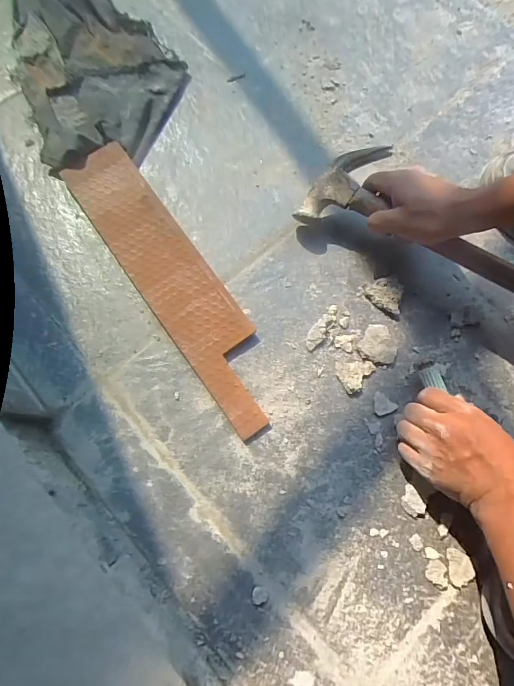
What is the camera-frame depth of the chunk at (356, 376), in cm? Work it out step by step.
Opposite edges: (335, 369), (376, 369)
Real size across the view ~ 4.6 cm
Apparent size = 376 - 335 = 41 px
Focal length ~ 400 px
Distance = focal length * real size / apparent size = 400 * 4.6 / 41 = 44.9 cm
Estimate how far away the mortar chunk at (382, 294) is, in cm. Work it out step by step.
Opposite edges: (361, 291), (403, 291)
Real size across the view ~ 5.0 cm
Apparent size = 403 - 361 = 42 px
Distance = focal length * real size / apparent size = 400 * 5.0 / 42 = 47.6 cm
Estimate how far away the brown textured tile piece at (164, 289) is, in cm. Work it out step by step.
Opposite edges: (86, 160), (267, 422)
Real size across the view ~ 37.6 cm
Apparent size = sqrt((267 - 86)**2 + (422 - 160)**2) = 318 px
Distance = focal length * real size / apparent size = 400 * 37.6 / 318 = 47.3 cm
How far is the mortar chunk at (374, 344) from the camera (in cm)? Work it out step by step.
Opposite edges: (355, 344), (398, 344)
Real size across the view ~ 4.9 cm
Apparent size = 398 - 355 = 43 px
Distance = focal length * real size / apparent size = 400 * 4.9 / 43 = 45.6 cm
